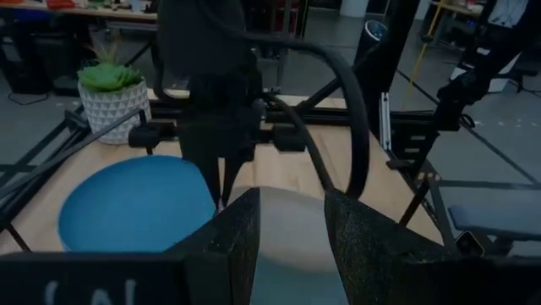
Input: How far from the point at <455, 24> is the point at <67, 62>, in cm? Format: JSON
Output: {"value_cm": 491.4}
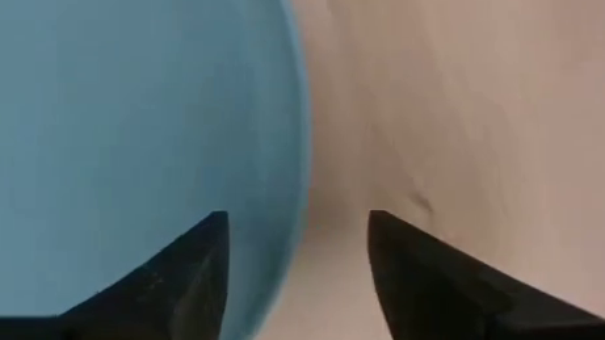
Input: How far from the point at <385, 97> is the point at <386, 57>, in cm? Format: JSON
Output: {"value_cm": 1.0}
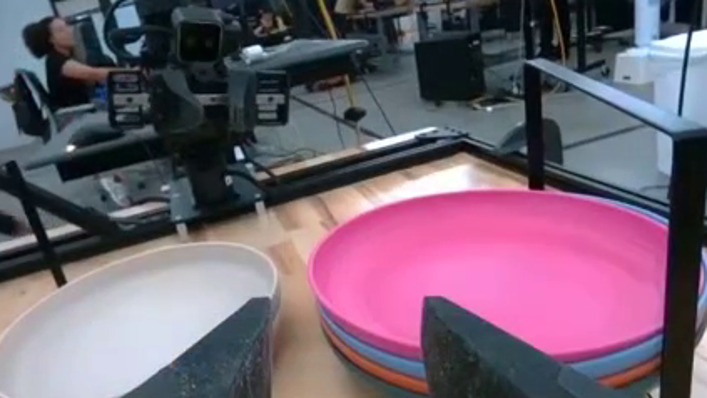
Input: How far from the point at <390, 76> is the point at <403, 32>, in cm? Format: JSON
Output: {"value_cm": 34.2}
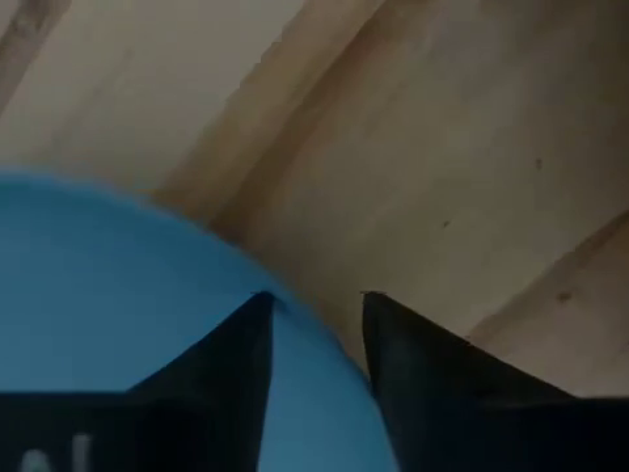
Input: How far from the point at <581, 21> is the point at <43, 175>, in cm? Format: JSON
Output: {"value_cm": 13.0}
